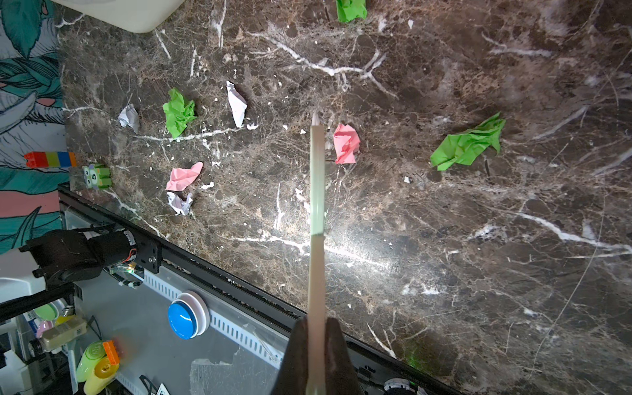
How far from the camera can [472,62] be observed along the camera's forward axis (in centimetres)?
22.5

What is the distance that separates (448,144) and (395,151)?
2.19 inches

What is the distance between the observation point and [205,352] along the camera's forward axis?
18.50 inches

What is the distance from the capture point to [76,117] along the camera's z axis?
0.517 m

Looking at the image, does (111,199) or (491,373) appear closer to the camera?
(491,373)

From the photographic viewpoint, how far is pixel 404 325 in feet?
0.977

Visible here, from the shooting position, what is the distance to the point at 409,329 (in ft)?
0.970

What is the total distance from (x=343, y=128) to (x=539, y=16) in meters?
0.197

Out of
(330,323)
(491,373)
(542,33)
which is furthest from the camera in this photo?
(491,373)

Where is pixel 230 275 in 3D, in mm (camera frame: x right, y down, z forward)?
(-152, 121, 408)

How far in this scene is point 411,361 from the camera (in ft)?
0.991

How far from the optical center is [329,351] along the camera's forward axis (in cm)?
7.4

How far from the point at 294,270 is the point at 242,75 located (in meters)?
0.288

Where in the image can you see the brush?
[317, 191]

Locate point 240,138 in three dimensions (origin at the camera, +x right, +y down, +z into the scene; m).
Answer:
(-0.115, -0.098, 0.350)

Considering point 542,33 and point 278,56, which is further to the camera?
point 278,56

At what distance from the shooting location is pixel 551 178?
21.7 cm

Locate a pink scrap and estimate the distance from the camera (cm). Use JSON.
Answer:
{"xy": [346, 142], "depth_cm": 27.0}

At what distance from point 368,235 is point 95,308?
32.29 inches
